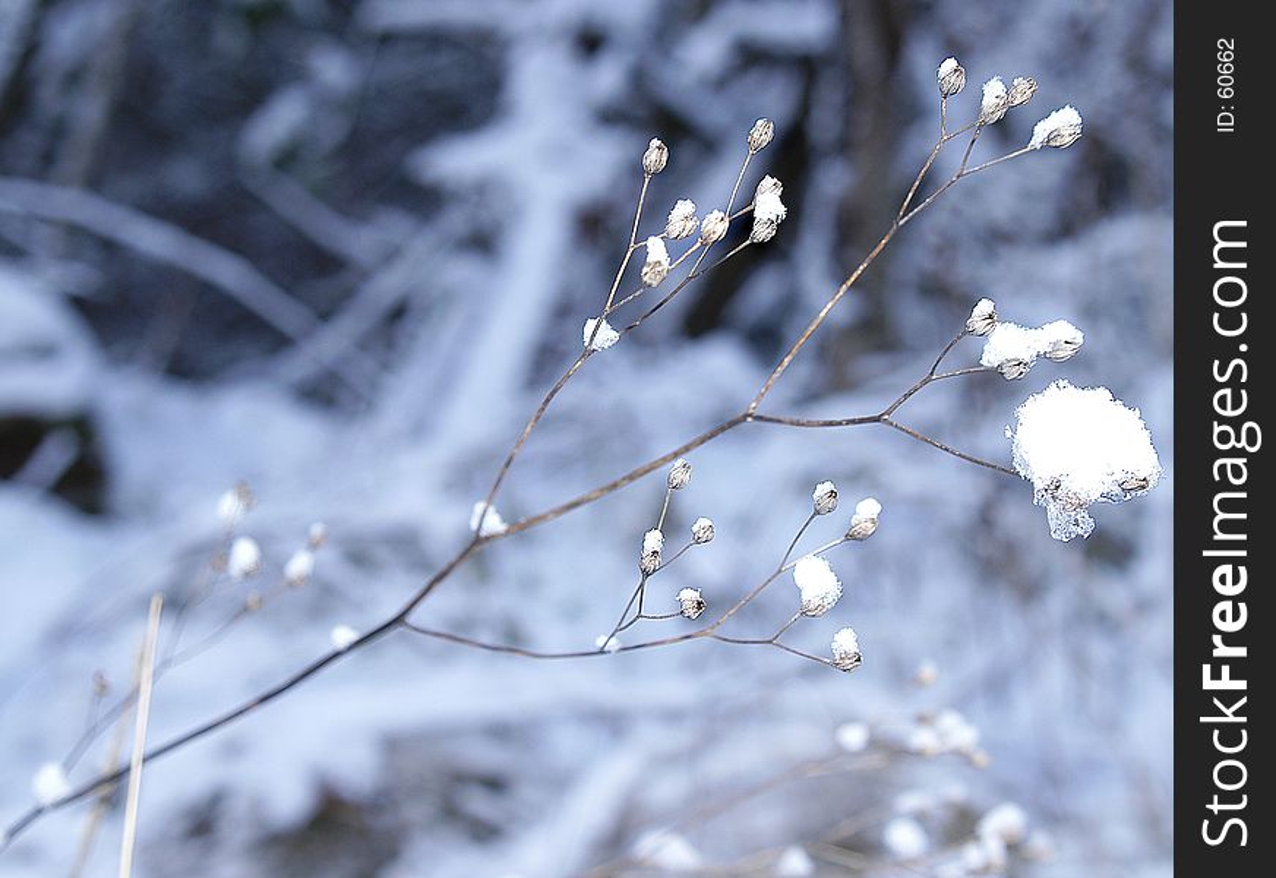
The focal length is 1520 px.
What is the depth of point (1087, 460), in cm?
22.8
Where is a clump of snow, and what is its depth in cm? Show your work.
Pixel: (1082, 454)
Edges: (1033, 394), (1121, 502)
Apparent span = √((1121 − 1033)² + (502 − 394)²) = 139 px
Physical span ≈ 2.1 cm
Distance from the camera = focal length × physical span / apparent span = 1520 × 2.1 / 139 = 23.0 cm
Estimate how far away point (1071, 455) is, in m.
0.227
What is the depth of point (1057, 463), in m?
0.228
